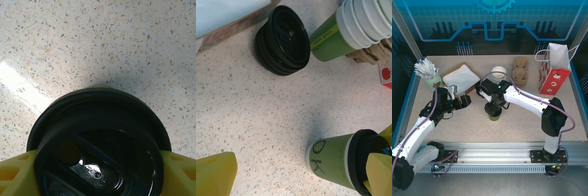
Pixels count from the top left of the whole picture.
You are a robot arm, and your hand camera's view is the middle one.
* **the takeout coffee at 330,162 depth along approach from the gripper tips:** 10.1 cm.
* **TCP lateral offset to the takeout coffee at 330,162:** 4.2 cm to the right.
